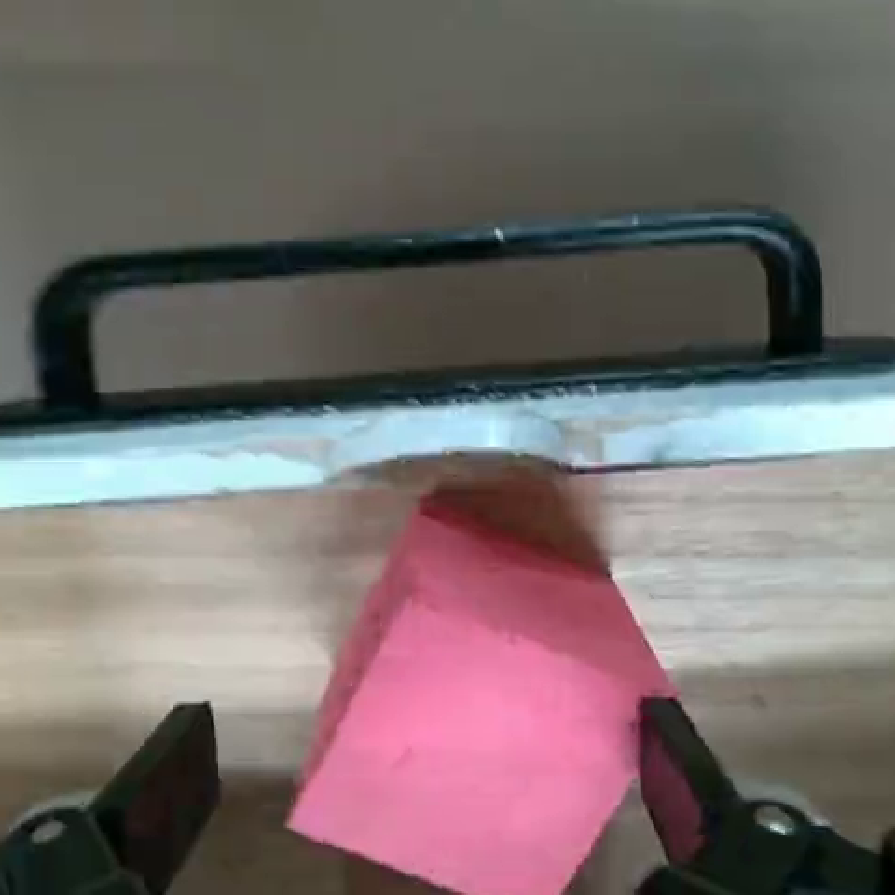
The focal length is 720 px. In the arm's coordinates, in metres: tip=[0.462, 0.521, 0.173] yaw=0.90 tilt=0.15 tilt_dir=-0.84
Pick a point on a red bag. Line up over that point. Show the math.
Red bag: pixel (483, 711)
Going straight down, the gripper lands at: (434, 703)
Error right in the image ≈ 0.011 m
Error up in the image ≈ 0.012 m
Image right, in the arm's axes = (cos(yaw), sin(yaw)) = (cos(0.90), sin(0.90)) = (0.622, 0.783)
Image up, in the arm's axes = (-sin(yaw), cos(yaw)) = (-0.783, 0.622)
Move = error right × image right + error up × image up = 0.011 × (0.622, 0.783) + 0.012 × (-0.783, 0.622) = (-0.003, 0.016) m
New position = tip + move = (0.462, 0.521) + (-0.003, 0.016) = (0.459, 0.537) m
Length of the move = √((-0.003)² + 0.016²) = 0.016 m
Already lined up (within 0.02 m)? 0.016 < 0.02, so yes
